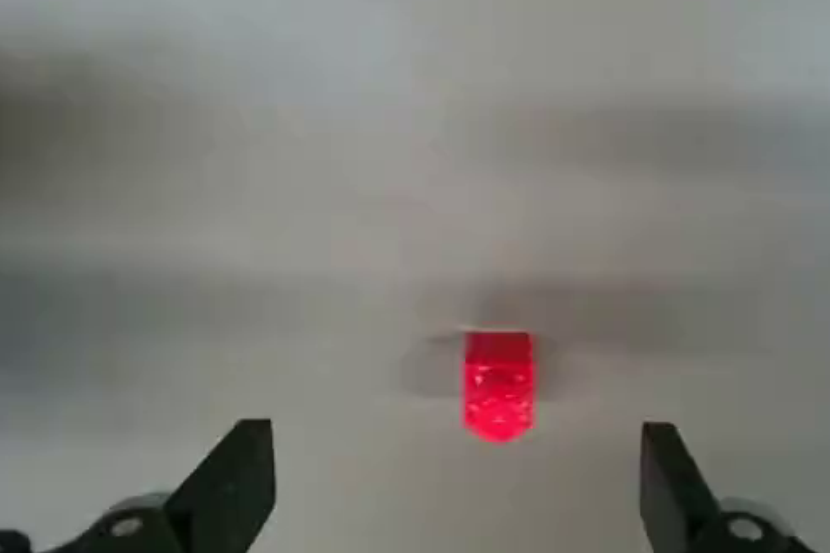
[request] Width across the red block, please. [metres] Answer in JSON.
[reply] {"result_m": 0.030}
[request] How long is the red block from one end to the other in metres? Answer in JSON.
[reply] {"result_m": 0.051}
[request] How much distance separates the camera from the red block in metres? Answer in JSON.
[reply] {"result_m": 0.282}
